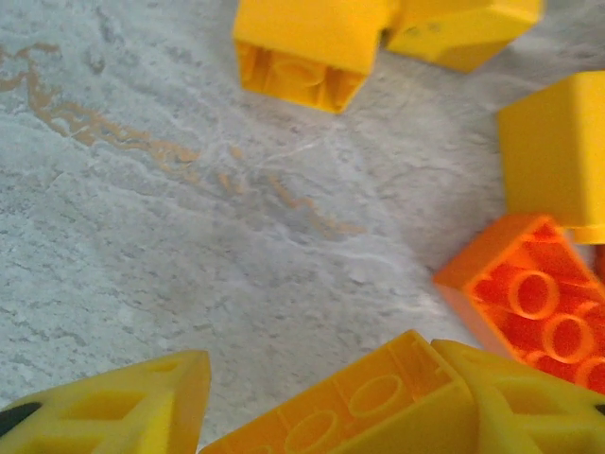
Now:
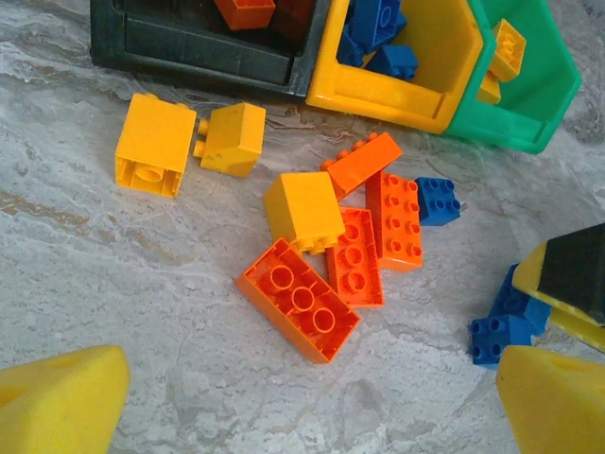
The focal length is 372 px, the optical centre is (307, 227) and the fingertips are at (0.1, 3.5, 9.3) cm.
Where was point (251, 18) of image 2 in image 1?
out of view
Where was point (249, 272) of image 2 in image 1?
[470, 279]
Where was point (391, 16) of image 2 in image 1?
out of view
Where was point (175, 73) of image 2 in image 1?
out of view
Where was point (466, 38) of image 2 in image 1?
out of view
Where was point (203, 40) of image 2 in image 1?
out of view
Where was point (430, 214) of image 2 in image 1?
out of view
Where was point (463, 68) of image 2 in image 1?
out of view
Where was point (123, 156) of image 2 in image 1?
[250, 40]
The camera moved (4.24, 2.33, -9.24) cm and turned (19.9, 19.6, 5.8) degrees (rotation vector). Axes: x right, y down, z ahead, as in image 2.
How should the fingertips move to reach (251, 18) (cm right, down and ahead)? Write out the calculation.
Same point in image 1: out of view, so can't triangulate
Estimated depth: about 26.0 cm
Right of the camera: about -3.9 cm
Down from the camera: about -14.8 cm
Offset = (right, down, depth) - fingertips = (-3.9, -14.8, 26.0) - (0.1, 3.5, 9.3) = (-4.0, -18.3, 16.7) cm
Would the fingertips close on that exact spot? no
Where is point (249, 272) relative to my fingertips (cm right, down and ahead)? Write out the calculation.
Same point in image 1: (470, 279)
Lens distortion: small
With the camera's turn undone = (470, 279) rotated by (-19.9, -19.6, -5.8) degrees = (353, 401)
Disparity in y = 401 - 272 = 129 px
Pixels from centre = 401 - 227 = 174 px
Depth = (focal length * move down - pixels from centre * move ahead) / disparity = (372 * 2.33 - 174 * (-9.24)) / 129 = (866.76 - (-1607.76)) / 129 = 2474.52 / 129 = 19.2 cm
Right of the camera = (x - centre x) * depth / focal length = (249 - 307) * 19.2 / 372 = -3.0 cm
Down from the camera = (y - centre y) * depth / focal length = (272 - 227) * 19.2 / 372 = 2.3 cm
Offset = (right, down, depth) - fingertips = (-3.0, 2.3, 19.2) - (0.1, 3.5, 9.3) = (-3.1, -1.2, 9.9) cm
Would the fingertips close on that exact spot? no
